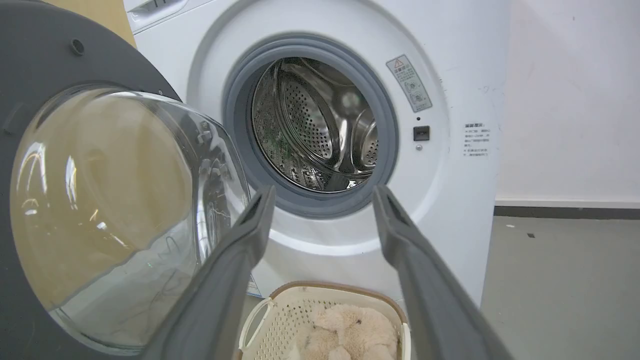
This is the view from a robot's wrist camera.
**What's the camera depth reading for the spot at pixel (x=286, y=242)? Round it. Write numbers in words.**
fifty-six centimetres

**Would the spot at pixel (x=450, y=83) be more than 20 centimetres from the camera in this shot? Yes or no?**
yes

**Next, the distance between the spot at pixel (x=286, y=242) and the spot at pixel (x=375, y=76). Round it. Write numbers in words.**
thirty-nine centimetres

